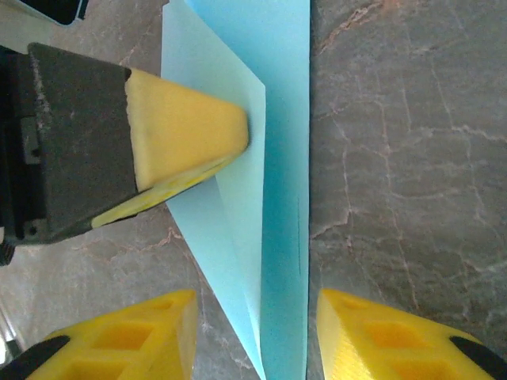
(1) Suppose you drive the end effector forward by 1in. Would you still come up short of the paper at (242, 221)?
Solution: Yes.
